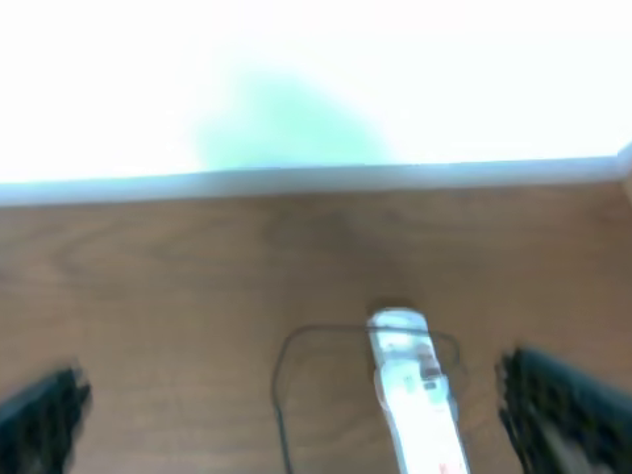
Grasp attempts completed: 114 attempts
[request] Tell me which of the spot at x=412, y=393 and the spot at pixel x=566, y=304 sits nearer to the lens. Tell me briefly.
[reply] The closer one is the spot at x=412, y=393.
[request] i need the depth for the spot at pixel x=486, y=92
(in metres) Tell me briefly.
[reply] Estimated at 0.512 m.
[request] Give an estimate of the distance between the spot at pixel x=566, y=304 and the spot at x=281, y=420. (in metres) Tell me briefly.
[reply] They're about 0.404 m apart.
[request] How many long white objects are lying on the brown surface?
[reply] There is one long white object on the brown surface.
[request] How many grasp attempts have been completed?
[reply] 114 grasp attempts have been completed.
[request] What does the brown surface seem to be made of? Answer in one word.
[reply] Wood
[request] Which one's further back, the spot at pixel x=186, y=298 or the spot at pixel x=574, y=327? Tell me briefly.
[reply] I'd go with the spot at pixel x=574, y=327.
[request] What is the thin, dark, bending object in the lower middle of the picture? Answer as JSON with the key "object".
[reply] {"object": "cable"}
